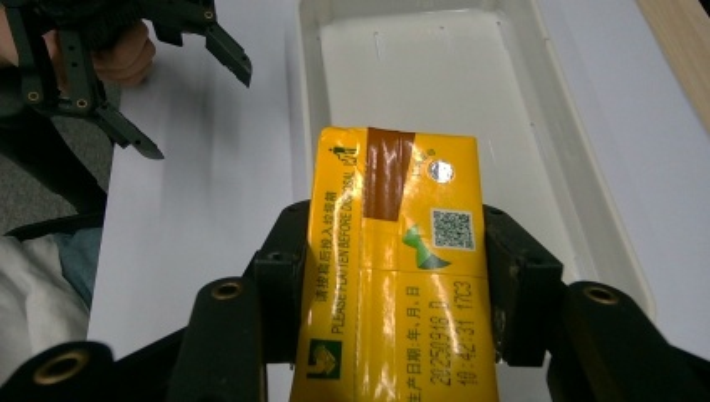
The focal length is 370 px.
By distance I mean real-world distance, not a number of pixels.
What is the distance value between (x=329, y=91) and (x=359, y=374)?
29.2 cm

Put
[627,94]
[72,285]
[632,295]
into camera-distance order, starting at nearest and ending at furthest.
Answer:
1. [632,295]
2. [627,94]
3. [72,285]

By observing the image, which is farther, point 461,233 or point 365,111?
point 365,111

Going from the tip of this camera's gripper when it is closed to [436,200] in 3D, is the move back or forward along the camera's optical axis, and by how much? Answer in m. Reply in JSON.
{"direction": "back", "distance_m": 0.031}

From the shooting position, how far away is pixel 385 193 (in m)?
0.08

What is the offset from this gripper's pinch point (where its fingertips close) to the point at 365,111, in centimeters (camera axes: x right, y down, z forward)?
(0.1, -8.6, 20.9)

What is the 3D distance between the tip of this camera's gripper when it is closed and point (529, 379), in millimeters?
196

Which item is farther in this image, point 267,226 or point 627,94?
point 627,94

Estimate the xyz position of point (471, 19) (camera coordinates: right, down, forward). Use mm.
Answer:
(115, -179, 357)

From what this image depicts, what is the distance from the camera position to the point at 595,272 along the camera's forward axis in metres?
0.26

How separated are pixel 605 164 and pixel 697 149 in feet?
0.27

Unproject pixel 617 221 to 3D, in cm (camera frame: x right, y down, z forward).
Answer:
(17.3, 1.4, 23.7)

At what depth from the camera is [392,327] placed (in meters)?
0.07

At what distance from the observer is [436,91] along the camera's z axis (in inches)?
12.92

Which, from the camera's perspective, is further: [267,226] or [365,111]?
[365,111]

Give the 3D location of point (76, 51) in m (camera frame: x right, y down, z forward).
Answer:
(-0.164, -0.088, 0.213)

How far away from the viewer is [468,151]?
0.09 meters

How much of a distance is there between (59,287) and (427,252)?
0.41 metres

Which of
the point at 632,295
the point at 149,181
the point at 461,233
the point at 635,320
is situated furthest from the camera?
the point at 149,181

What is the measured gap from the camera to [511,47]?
1.118 feet

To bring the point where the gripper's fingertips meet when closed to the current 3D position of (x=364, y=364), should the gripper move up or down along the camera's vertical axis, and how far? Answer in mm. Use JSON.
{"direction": "down", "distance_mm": 24}

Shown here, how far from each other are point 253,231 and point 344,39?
0.20 m

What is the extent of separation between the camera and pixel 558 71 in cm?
28.5

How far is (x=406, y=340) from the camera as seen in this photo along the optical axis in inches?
2.75

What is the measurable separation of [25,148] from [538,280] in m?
0.54

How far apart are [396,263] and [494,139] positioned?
26.4 centimetres

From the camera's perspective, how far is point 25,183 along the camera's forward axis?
3.334 feet
